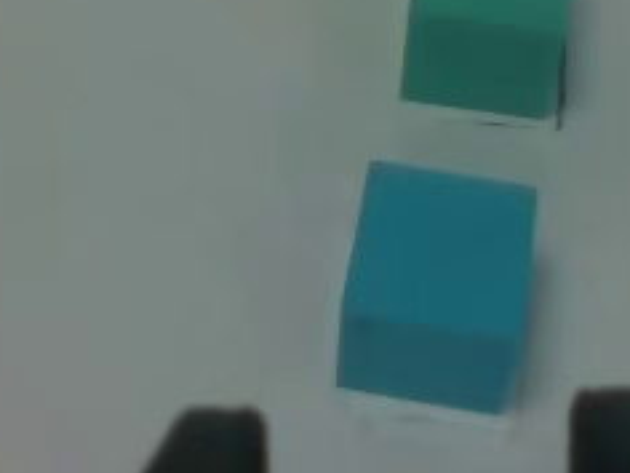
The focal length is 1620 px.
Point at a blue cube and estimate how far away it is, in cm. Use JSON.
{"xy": [436, 281], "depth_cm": 36.4}
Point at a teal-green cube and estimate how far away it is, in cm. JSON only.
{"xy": [489, 1], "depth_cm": 41.4}
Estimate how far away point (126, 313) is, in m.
0.400
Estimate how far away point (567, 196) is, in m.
0.428
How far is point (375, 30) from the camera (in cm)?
46.0
